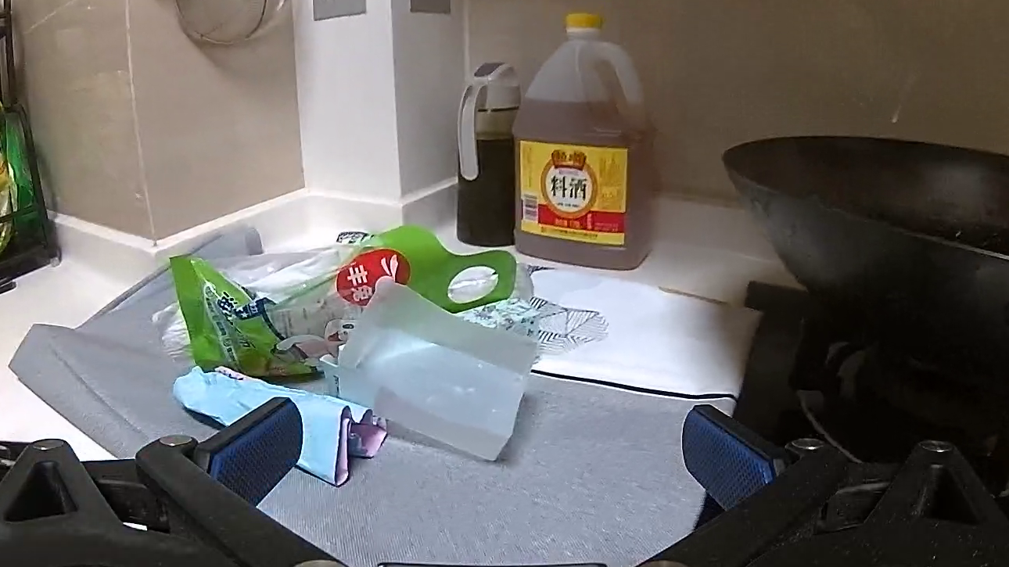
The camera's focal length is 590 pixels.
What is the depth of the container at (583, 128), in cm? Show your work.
Actual span ≈ 13.5 cm
Edges: (516, 143), (652, 140)
Apparent span = √((652 − 516)² + (143 − 140)²) = 136 px
Distance = focal length × actual span / apparent span = 590 × 13.5 / 136 = 58.6 cm
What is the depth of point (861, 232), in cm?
20.1
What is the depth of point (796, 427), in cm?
31.5
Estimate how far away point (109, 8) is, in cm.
44.7
